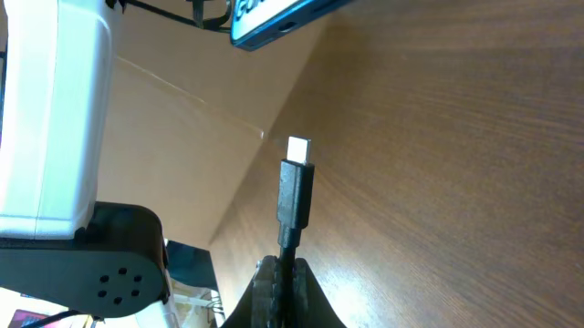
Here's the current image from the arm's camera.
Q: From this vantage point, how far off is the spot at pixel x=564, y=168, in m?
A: About 0.266m.
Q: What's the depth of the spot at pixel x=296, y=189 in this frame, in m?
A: 0.090m, roughly.
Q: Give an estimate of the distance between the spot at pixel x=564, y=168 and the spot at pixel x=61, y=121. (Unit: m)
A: The distance is about 0.409m.
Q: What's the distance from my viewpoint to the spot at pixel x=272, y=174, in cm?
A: Around 73.0cm.
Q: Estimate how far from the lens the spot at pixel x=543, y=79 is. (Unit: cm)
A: About 31.0cm from the camera.
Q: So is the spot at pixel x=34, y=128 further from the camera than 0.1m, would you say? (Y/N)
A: Y
